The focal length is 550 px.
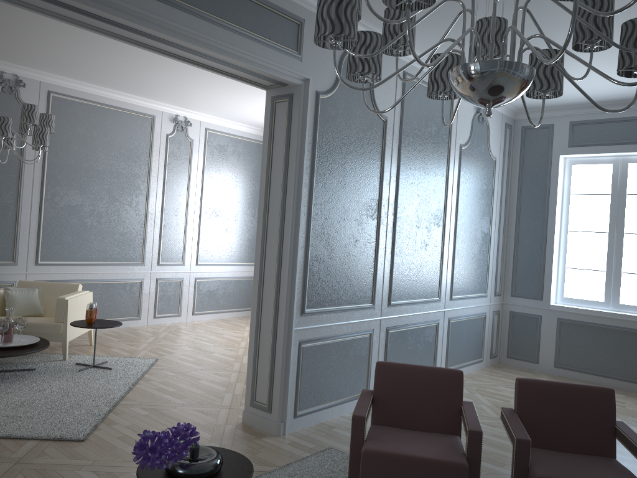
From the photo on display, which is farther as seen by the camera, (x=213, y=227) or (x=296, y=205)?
(x=213, y=227)

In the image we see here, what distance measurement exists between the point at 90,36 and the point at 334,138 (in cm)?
232

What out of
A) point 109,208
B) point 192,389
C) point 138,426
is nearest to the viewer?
point 138,426

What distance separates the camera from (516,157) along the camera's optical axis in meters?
5.99

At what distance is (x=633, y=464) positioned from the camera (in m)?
3.36

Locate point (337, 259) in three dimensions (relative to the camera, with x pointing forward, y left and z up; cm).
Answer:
(377, -13, -20)

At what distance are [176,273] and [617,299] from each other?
5.06 meters

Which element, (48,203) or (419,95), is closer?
(419,95)

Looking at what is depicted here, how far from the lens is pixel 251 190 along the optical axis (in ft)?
26.3

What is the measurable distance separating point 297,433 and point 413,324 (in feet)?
4.96

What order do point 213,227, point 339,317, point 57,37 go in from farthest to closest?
1. point 213,227
2. point 57,37
3. point 339,317

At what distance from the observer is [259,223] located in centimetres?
362

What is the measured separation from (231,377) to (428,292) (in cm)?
184

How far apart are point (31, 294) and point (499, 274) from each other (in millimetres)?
4689

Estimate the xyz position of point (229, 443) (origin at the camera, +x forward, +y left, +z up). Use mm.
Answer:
(3256, 523, -1263)

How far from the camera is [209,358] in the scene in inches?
209

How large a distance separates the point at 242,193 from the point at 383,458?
19.4 feet

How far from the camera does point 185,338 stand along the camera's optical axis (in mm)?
6206

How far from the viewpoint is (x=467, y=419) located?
8.31 ft

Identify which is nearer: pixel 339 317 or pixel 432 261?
pixel 339 317

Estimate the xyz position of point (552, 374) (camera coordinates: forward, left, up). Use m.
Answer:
(5.63, -2.39, -1.48)

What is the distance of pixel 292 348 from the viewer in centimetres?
346

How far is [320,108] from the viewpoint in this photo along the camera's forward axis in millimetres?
3566
